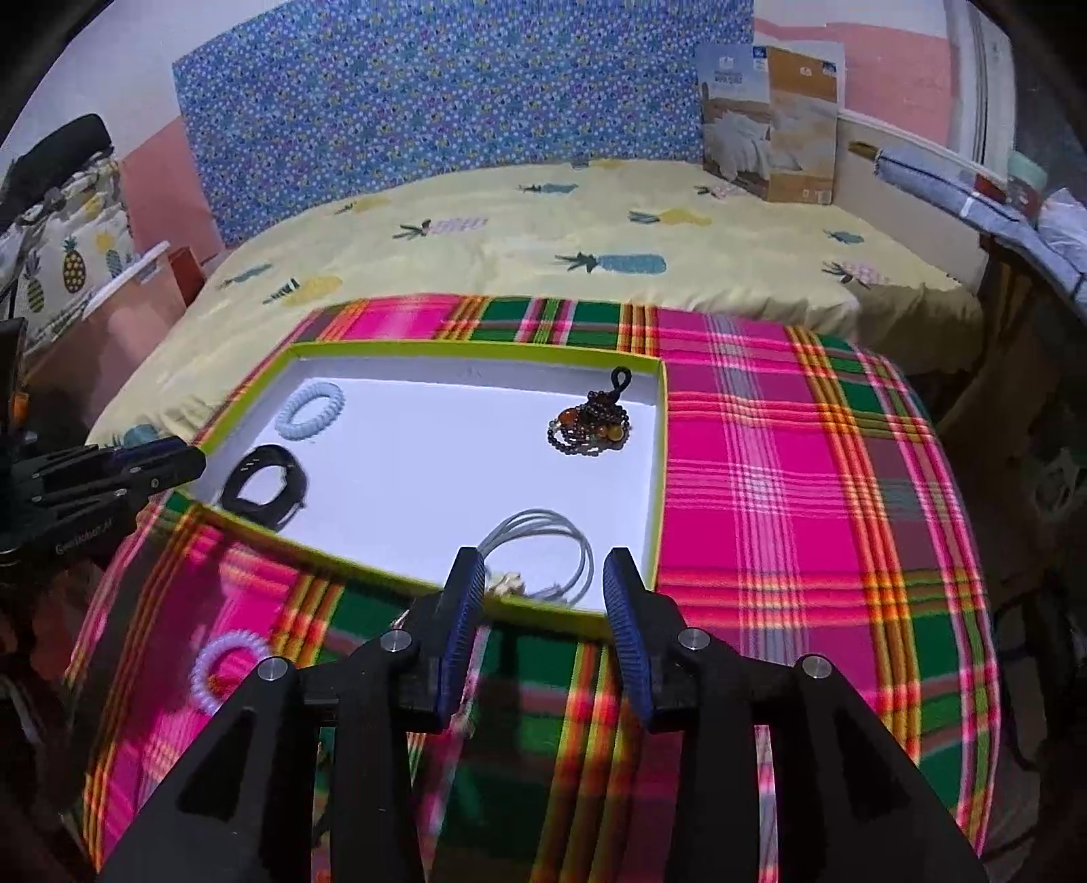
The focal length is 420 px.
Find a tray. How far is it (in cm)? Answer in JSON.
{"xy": [435, 445], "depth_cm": 23.5}
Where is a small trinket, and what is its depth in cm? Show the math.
Position in the image: (590, 427)
Edges: (585, 401), (621, 445)
Span in pixels = sqrt((621 - 585)^2 + (445 - 401)^2) = 57 px
Actual span: about 3.1 cm
Distance from the camera = focal length * actual span / span in pixels = 420 * 3.1 / 57 = 22.8 cm
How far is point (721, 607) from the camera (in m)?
0.161
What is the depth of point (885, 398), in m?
0.235
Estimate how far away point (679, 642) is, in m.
0.075
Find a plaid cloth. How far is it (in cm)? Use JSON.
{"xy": [809, 467], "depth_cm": 20.6}
